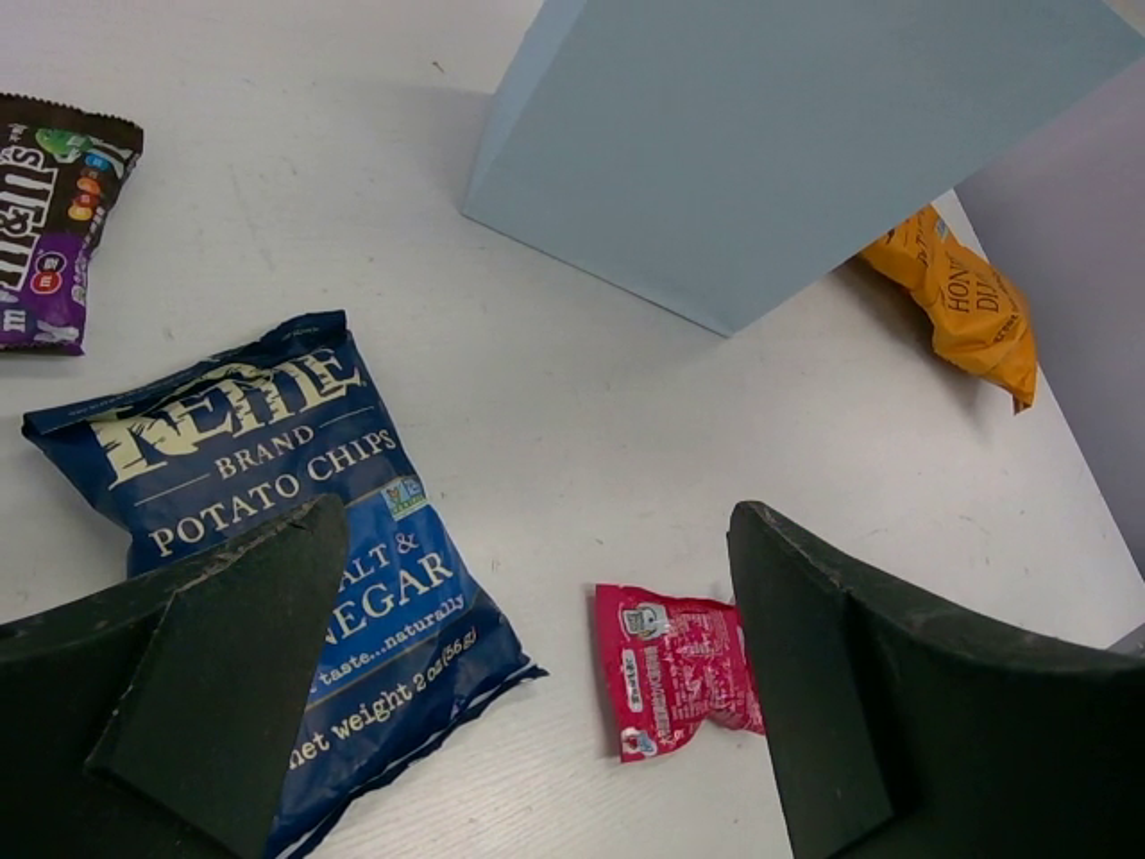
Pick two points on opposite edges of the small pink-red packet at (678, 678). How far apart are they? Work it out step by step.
Physical size ~ 7.4 cm
Endpoints: (662, 597), (691, 737)
Apparent size = sqrt((691 - 662)**2 + (737 - 597)**2) = 143 px
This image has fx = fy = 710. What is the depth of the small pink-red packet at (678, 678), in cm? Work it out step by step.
Distance from the camera = focal length * physical size / apparent size = 710 * 7.4 / 143 = 36.7 cm
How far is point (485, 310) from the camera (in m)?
0.413
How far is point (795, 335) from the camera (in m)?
0.540
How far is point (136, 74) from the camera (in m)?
0.361
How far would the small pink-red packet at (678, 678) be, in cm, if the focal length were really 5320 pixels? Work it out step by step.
Distance from the camera = focal length * physical size / apparent size = 5320 * 7.4 / 143 = 275.3 cm
